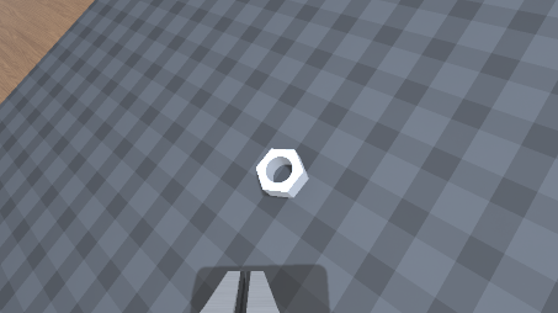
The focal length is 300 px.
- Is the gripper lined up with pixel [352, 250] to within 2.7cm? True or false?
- False.
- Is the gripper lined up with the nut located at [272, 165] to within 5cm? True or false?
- True.
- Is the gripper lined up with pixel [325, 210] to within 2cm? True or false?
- False.
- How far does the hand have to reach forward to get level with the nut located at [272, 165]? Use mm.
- Still 64mm.
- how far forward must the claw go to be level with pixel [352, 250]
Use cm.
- Approximately 2.6cm.
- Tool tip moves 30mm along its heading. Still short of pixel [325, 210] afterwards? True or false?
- True.
